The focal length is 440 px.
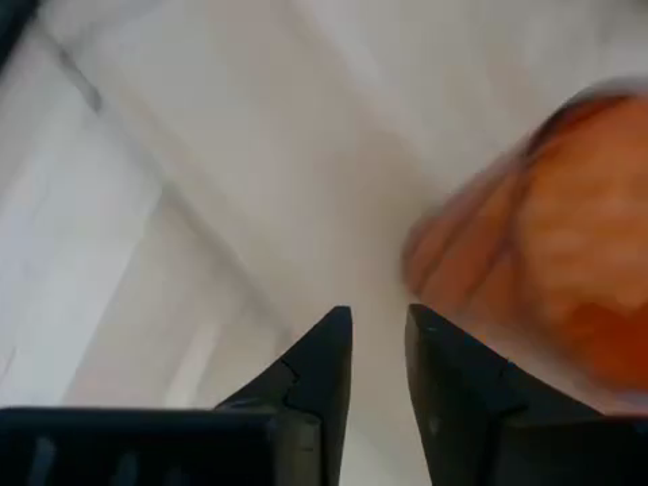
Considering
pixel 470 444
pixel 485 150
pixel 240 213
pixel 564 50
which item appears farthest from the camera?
pixel 564 50

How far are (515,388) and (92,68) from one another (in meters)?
0.231

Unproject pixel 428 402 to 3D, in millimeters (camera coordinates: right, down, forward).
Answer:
(20, 31, 84)

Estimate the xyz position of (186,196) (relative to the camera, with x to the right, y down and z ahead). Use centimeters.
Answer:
(-6.6, -2.2, 21.4)

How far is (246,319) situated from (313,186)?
0.285 feet

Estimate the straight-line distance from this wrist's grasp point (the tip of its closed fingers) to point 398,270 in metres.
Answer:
0.121

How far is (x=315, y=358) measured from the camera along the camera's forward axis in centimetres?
7.3

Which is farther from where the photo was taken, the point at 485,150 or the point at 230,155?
the point at 485,150

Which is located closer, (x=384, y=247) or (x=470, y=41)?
(x=384, y=247)

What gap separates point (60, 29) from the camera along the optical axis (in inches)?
9.98

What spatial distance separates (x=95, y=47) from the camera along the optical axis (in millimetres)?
216

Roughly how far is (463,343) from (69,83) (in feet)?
0.871

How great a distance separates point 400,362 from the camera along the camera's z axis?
221 millimetres

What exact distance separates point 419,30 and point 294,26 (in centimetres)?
7.2

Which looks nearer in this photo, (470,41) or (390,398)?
(390,398)

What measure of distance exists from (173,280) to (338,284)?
0.096 m

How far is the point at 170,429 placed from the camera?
0.034m

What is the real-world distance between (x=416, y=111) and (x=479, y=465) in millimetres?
211

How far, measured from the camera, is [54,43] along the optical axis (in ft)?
0.829

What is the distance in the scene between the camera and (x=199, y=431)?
0.111 ft

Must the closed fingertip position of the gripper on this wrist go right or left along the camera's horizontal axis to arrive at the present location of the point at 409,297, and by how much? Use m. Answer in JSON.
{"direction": "right", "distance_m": 0.031}

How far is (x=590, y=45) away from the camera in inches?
12.64

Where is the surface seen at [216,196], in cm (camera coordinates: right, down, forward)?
(-5.2, -2.3, 21.6)

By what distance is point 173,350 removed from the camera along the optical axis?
24.3 cm

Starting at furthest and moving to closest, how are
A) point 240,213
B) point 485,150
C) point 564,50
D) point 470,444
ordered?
point 564,50 → point 485,150 → point 240,213 → point 470,444

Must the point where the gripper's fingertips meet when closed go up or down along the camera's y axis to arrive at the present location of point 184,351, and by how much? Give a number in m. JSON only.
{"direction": "down", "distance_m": 0.040}

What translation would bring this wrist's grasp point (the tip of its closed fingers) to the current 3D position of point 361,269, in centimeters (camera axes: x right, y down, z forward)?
(0.5, -0.7, 11.5)
